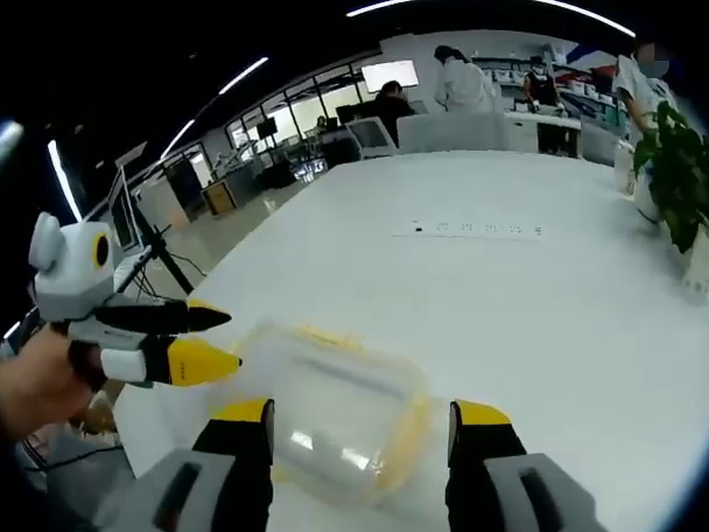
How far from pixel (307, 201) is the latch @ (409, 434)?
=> The distance is about 68.8 cm.
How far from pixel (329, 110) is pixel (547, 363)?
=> The distance is about 455.8 cm.
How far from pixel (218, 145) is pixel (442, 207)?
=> The distance is about 577.6 cm.
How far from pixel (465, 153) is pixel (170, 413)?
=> The distance is about 103.3 cm.
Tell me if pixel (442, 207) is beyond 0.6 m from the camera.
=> No
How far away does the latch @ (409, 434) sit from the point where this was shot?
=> That's 16.7 cm.
